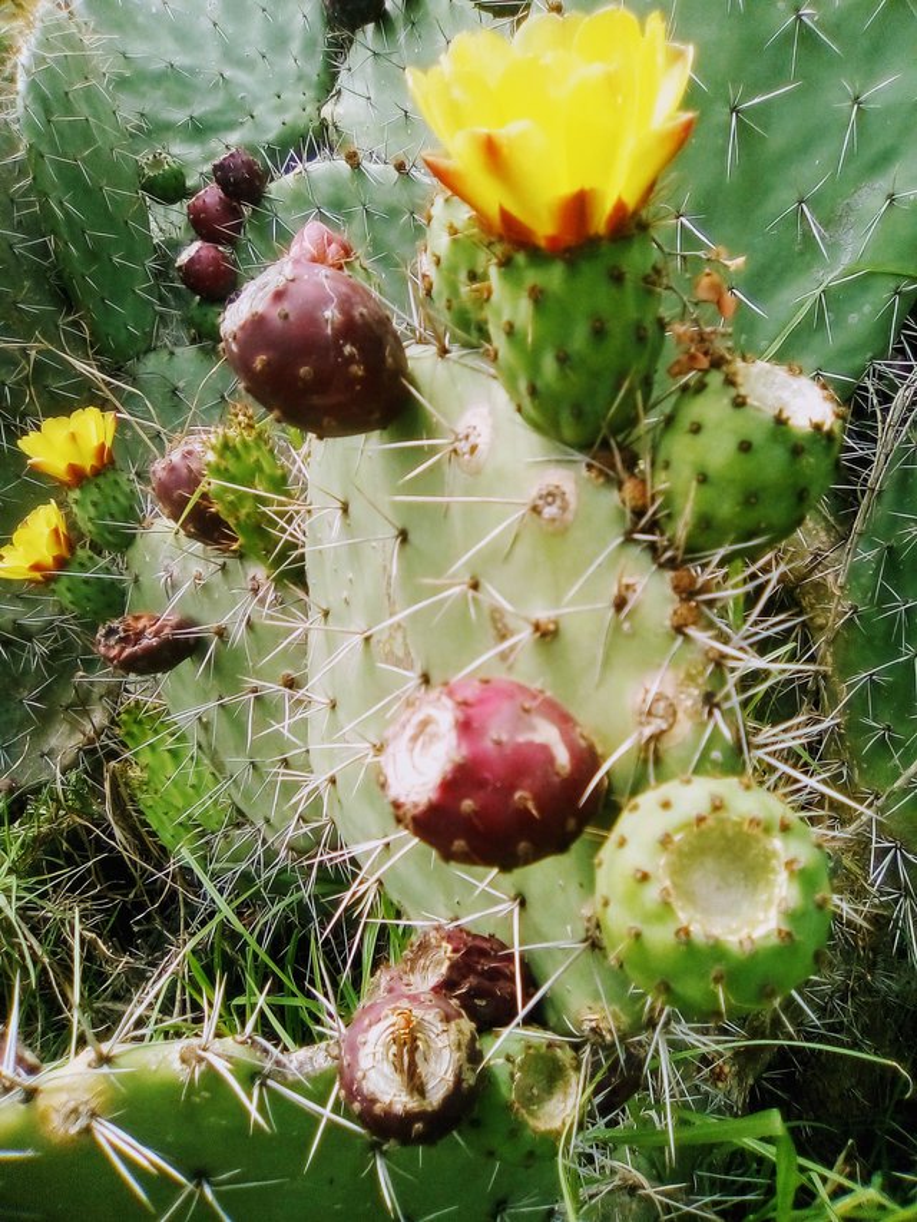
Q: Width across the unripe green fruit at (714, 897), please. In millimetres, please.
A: 57
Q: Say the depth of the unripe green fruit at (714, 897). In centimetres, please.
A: 35.3
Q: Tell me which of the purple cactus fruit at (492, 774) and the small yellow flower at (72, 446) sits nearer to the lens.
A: purple cactus fruit
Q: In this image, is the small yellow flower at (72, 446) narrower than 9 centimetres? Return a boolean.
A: True
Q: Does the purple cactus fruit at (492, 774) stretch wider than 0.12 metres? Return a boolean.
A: False
